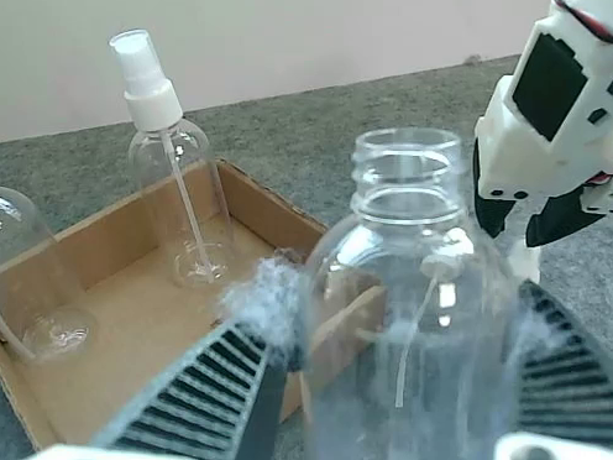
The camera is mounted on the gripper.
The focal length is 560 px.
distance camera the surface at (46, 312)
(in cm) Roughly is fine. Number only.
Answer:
30
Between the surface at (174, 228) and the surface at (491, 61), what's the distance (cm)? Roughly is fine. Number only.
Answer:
34
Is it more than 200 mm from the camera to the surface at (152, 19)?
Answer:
yes
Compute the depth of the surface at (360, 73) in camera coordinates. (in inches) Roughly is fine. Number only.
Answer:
19
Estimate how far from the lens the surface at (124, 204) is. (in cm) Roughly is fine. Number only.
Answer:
32
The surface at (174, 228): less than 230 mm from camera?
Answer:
no
